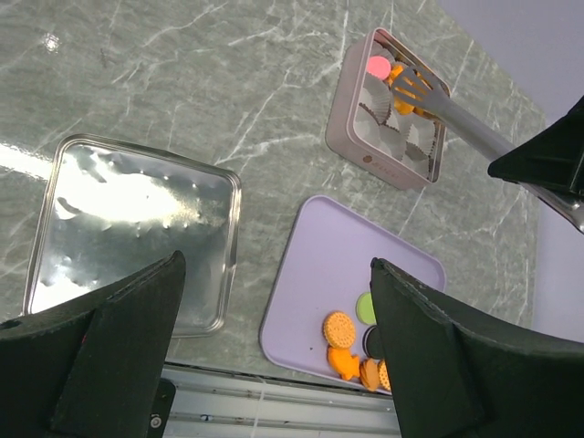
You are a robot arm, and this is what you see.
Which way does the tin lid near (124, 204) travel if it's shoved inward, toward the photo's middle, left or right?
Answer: right
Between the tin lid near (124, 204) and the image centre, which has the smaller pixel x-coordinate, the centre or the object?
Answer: the object
